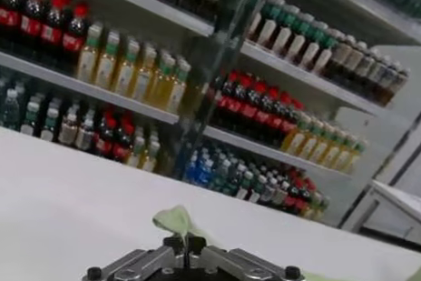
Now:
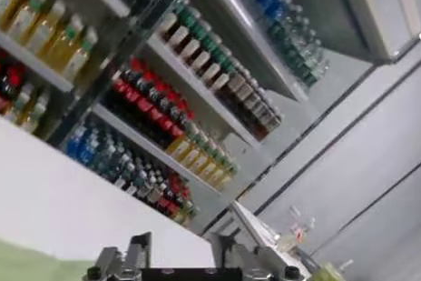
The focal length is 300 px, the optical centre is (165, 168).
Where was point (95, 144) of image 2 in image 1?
[210, 163]
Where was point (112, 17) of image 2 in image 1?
[193, 39]
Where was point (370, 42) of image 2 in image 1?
out of view
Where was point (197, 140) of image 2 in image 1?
[311, 128]
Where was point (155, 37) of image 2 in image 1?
[245, 43]
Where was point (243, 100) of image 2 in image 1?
[354, 69]
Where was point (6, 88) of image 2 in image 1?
[124, 138]
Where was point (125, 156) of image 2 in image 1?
[240, 166]
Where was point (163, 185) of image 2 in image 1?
[286, 184]
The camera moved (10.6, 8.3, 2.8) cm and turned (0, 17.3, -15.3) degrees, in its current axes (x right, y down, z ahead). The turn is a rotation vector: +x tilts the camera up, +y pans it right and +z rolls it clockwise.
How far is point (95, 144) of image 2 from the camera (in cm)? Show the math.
Match in image 1: (210, 163)
Lens distortion: small
With the camera's turn undone = (210, 163) rotated by (0, -17.3, 15.3) degrees = (120, 163)
Disparity in x = 120 - 95 = 25 px
Pixels from centre = 120 - 165 = -45 px
Depth = (focal length · move right - pixels from centre · move ahead) / disparity = (300 · 10.6 - (-45) · 2.8) / 25 = (3180 - (-126)) / 25 = 3306 / 25 = 132.2 cm
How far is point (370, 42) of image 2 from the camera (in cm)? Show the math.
Match in image 1: out of view, so can't triangulate
Depth by eye ≈ 147.8 cm
